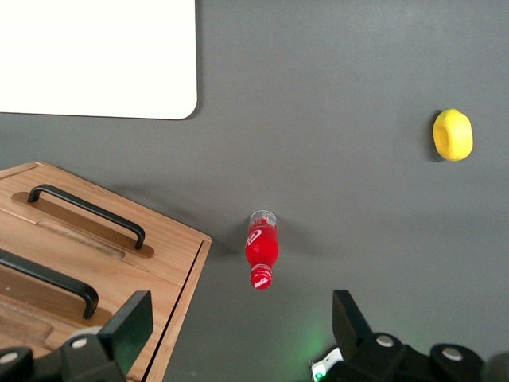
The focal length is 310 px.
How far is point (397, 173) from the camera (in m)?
0.54
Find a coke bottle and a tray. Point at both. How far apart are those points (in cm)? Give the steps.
Coke bottle: pixel (262, 254), depth ≈ 44.9 cm
Tray: pixel (95, 56), depth ≈ 47.9 cm
Gap across the image ≈ 40.3 cm
Depth gap = 47.9 − 44.9 = 3.0 cm
Distance = √(gap across the image² + depth gap²) = √(40.3² + 3.0²) = 40.4 cm
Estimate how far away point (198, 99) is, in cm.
50.2
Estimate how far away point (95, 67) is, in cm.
48.5
